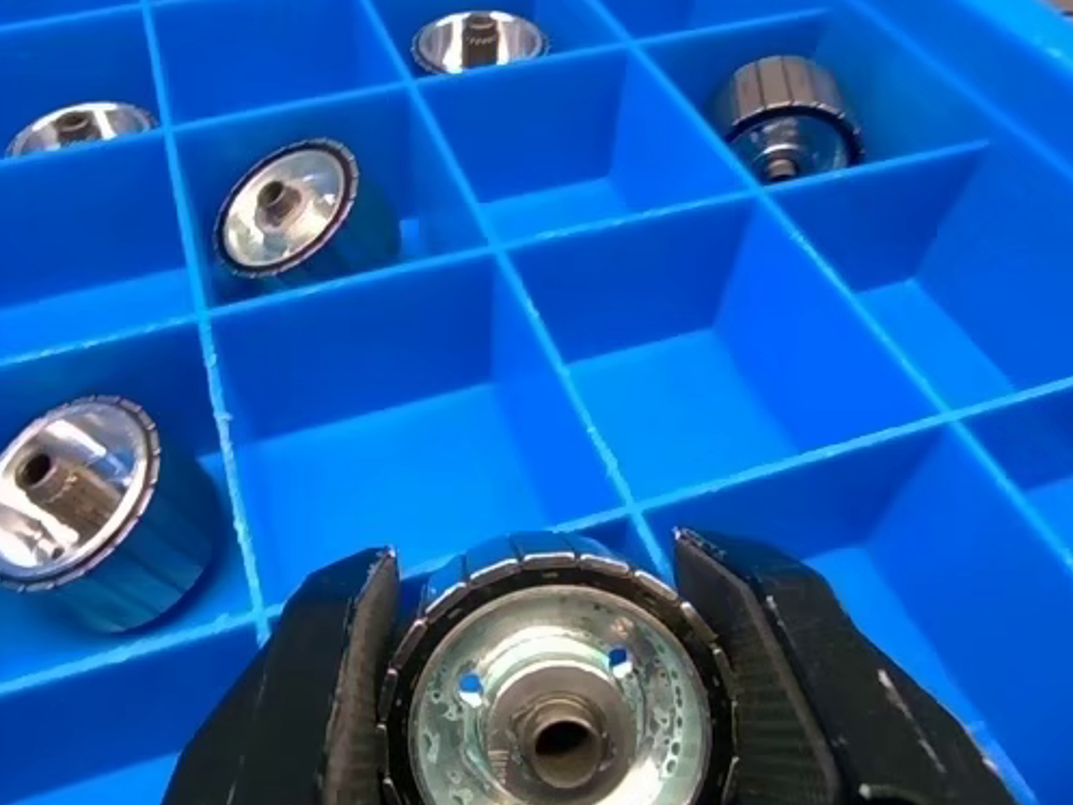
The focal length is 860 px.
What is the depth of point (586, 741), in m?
0.09
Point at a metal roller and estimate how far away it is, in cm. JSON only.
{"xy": [96, 519], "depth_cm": 12.6}
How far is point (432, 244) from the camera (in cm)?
18.4
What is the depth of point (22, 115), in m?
0.20
